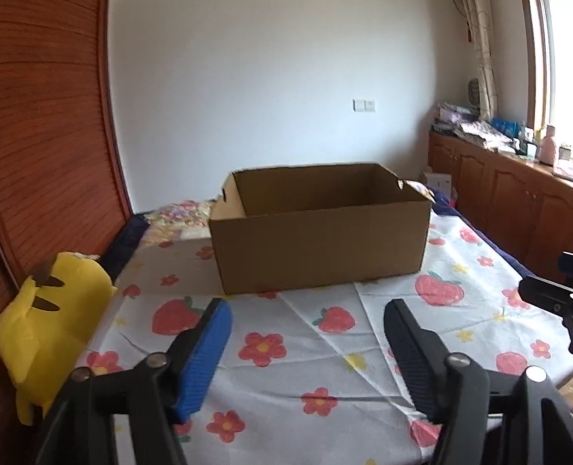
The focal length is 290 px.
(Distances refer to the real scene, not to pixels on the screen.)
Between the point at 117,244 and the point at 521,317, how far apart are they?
120.5cm

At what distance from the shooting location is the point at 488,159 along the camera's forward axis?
139.8 cm

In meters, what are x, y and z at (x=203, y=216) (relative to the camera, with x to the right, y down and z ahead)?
(-0.384, -0.073, 1.272)

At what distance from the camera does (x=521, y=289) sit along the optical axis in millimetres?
138

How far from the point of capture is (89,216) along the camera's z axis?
0.85 metres

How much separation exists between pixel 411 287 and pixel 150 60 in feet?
7.29

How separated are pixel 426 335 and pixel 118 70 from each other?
8.008ft

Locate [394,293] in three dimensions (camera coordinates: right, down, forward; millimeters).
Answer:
(153, 89, 381)

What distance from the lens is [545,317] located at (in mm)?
268

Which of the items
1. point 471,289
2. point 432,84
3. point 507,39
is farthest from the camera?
point 432,84

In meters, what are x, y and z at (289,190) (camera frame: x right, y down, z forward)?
(0.006, -0.085, 0.579)

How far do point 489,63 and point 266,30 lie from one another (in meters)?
1.65

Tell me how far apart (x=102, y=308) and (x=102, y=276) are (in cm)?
7.6

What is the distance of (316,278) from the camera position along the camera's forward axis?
404mm

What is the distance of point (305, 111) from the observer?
1.95 m

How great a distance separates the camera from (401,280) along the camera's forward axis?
40.4cm

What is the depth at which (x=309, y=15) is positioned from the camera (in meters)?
1.60

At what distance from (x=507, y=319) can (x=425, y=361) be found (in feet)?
1.16

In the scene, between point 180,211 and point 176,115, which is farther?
point 176,115

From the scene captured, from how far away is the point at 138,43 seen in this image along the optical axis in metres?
1.57

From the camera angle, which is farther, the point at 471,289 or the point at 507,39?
the point at 507,39

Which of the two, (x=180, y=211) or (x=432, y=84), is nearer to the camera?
(x=180, y=211)

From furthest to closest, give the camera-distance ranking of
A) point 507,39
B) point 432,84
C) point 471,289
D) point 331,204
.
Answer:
1. point 432,84
2. point 507,39
3. point 331,204
4. point 471,289
